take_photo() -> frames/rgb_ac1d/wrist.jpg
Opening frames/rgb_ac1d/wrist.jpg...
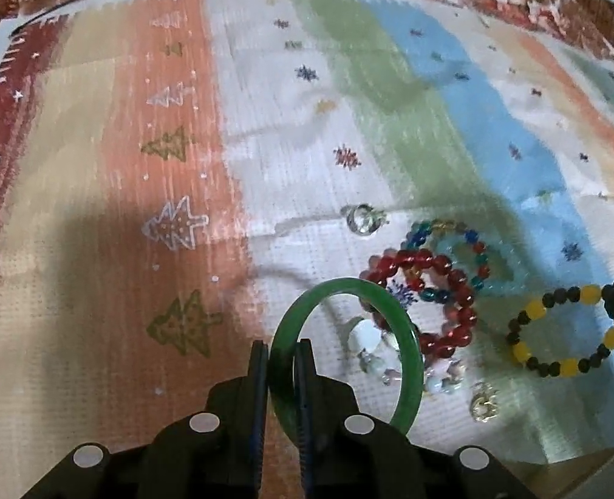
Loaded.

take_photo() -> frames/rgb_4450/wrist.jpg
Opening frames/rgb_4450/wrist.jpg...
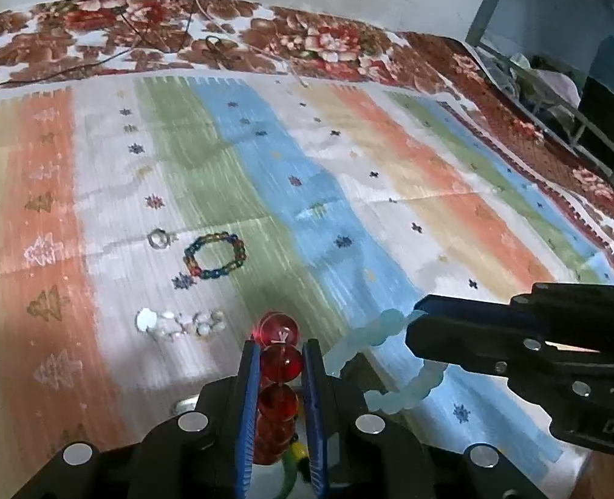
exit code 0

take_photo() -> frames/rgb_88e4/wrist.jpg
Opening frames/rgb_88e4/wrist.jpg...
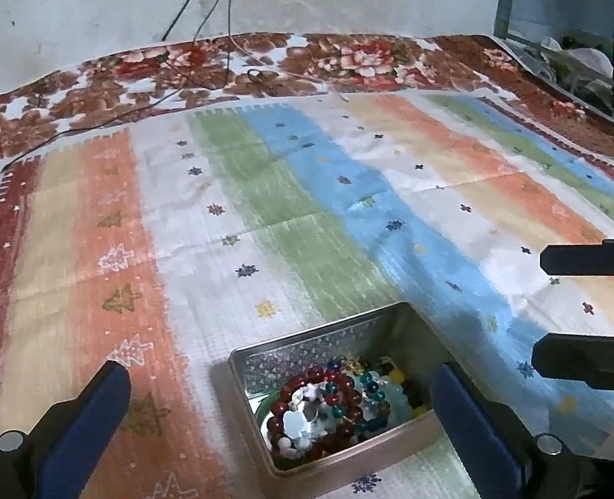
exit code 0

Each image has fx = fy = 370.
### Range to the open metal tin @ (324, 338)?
Approx. 26.6 centimetres.

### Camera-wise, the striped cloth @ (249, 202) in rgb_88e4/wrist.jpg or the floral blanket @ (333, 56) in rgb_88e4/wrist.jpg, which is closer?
The striped cloth.

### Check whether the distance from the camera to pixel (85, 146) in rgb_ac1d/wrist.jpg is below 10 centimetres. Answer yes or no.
No.

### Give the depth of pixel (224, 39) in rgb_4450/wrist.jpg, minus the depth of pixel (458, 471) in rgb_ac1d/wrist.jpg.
75.9 centimetres.

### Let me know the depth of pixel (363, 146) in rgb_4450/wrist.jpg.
Approx. 64.1 centimetres.

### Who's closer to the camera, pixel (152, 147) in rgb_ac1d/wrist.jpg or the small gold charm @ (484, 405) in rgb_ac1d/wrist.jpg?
The small gold charm @ (484, 405) in rgb_ac1d/wrist.jpg.

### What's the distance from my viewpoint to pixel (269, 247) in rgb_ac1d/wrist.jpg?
Approx. 23.2 centimetres.

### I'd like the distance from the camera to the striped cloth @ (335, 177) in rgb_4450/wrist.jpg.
Approx. 53.5 centimetres.

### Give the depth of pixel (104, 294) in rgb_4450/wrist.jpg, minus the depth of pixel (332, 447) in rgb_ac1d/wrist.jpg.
22.5 centimetres.

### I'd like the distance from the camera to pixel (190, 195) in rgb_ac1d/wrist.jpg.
Approx. 24.1 centimetres.

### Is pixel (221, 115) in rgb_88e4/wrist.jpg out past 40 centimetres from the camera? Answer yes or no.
Yes.

